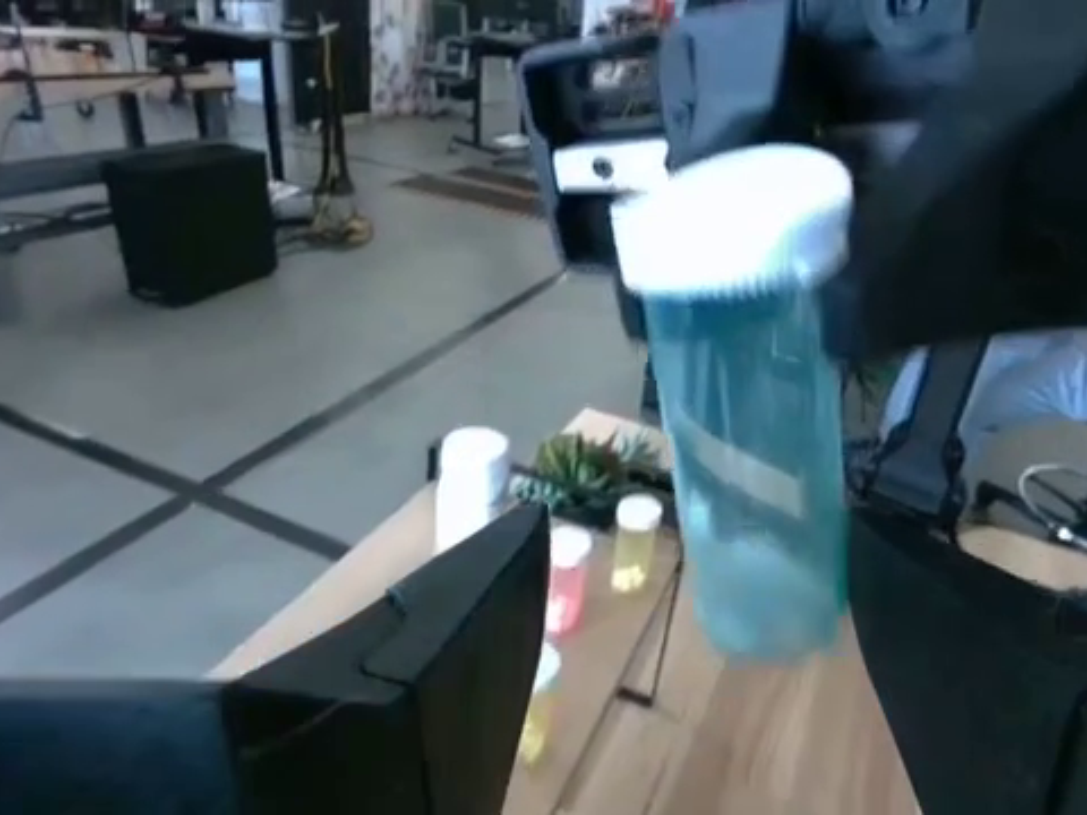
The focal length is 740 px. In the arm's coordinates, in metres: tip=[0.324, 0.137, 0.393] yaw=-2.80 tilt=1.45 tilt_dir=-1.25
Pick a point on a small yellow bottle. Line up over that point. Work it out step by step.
Small yellow bottle: at (642, 510)
Spot straight below the gripper: (711, 541)
Offset right in the image ~ 0.010 m (measured parallel to the ground, though from here the point appears left of the landing spot)
Offset up in the image ~ 0.293 m
Image right, in the arm's axes = (cos(yaw), sin(yaw)) = (cos(-2.80), sin(-2.80)) = (-0.942, -0.335)
Image up, in the arm's axes = (-sin(yaw), cos(yaw)) = (0.335, -0.942)
Move = offset right * image right + offset up * image up = 0.010 * (-0.942, -0.335) + 0.293 * (0.335, -0.942) = (0.089, -0.279) m
New position = tip + move = (0.324, 0.137) + (0.089, -0.279) = (0.413, -0.142) m
Length of the move = sqrt(0.089**2 + (-0.279)**2) = 0.293 m
Already lined up (within 0.02 m)? 0.293 >= 0.02, so no
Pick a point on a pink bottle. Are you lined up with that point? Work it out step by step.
Pink bottle: at (571, 542)
Spot straight below the gripper: (711, 541)
Offset right in the image ~ -0.031 m
Offset up in the image ~ 0.257 m
Image right, in the arm's axes = (cos(yaw), sin(yaw)) = (cos(-2.80), sin(-2.80)) = (-0.942, -0.335)
Image up, in the arm's axes = (-sin(yaw), cos(yaw)) = (0.335, -0.942)
Move = offset right * image right + offset up * image up = -0.031 * (-0.942, -0.335) + 0.257 * (0.335, -0.942) = (0.115, -0.232) m
New position = tip + move = (0.324, 0.137) + (0.115, -0.232) = (0.439, -0.095) m
Length of the move = sqrt(0.115**2 + (-0.232)**2) = 0.259 m
Lined up (within 0.02 m)? 0.259 >= 0.02, so no
